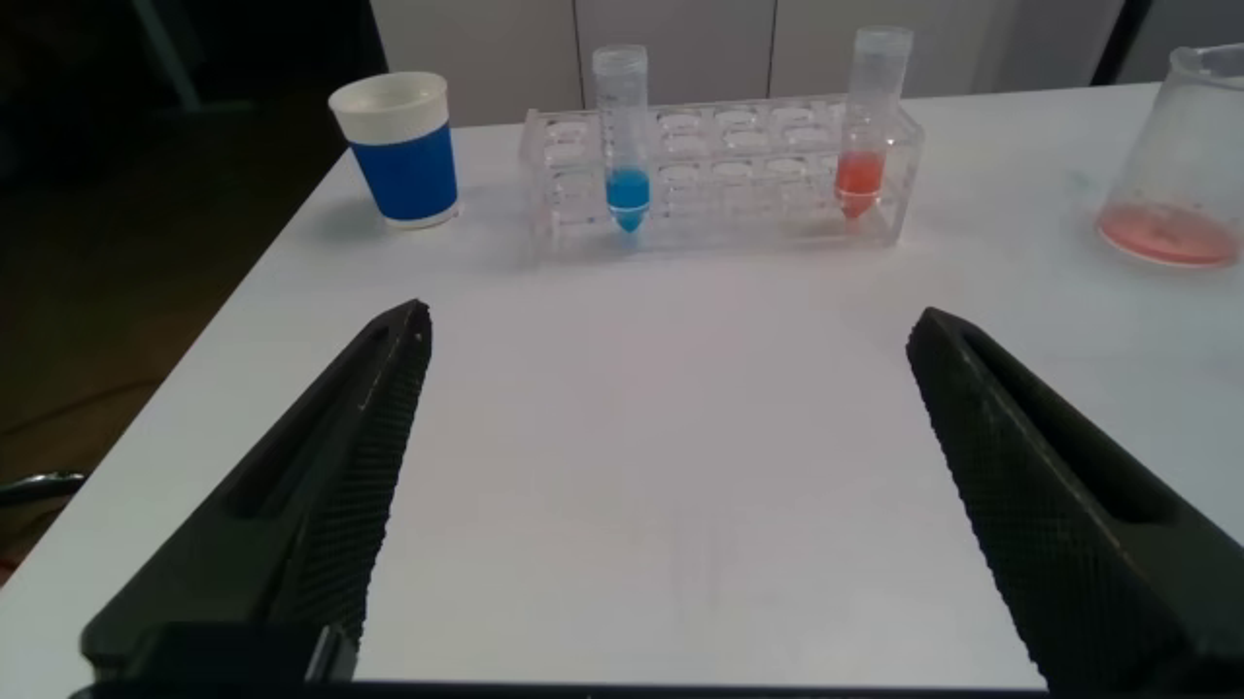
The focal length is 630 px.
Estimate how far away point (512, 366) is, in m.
0.34
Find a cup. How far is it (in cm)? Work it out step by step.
Position in the image: (395, 166)
Endpoints: (385, 73), (401, 226)
Size in pixels = √((401 - 385)² + (226 - 73)²) = 154 px
Real size ≈ 10.8 cm
Depth = focal length · real size / size in pixels = 630 · 10.8 / 154 = 44.2 cm
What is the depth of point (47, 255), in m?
2.06
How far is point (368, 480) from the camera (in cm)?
8.8
